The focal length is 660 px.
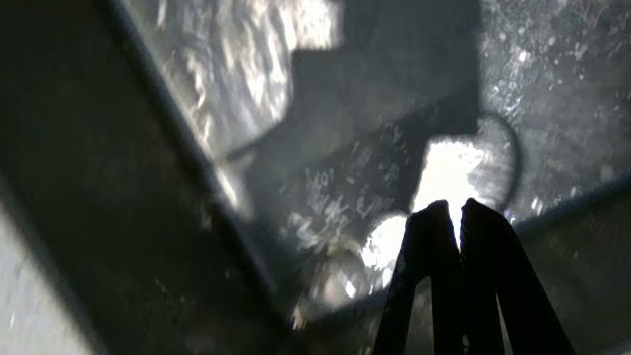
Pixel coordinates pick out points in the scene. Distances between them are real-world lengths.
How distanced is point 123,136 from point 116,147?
0.018m

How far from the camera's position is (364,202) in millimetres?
477

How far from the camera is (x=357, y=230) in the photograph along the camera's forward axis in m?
0.478

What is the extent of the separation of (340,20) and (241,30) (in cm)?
7.0

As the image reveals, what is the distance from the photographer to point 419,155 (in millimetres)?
470

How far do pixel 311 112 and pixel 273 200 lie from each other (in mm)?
69

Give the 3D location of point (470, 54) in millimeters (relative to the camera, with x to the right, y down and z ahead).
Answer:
(109, -86, 462)

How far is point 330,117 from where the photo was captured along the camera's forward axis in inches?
18.74

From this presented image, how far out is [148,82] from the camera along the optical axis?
487mm

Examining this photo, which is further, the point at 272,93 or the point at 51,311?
the point at 272,93

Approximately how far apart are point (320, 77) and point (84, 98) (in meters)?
0.157

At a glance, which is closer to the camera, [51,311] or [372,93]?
[51,311]

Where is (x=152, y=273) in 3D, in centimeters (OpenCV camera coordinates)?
(-8.7, 5.3, 36.1)

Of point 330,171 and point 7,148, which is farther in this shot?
point 330,171

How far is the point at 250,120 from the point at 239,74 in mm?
33

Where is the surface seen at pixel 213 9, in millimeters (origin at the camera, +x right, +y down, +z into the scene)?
(-70, -116, 485)

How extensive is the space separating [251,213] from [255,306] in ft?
0.222

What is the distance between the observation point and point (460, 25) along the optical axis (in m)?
0.462

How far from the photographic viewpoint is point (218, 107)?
0.485 metres

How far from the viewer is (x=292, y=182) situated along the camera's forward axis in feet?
1.577

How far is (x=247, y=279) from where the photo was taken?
47.7 centimetres
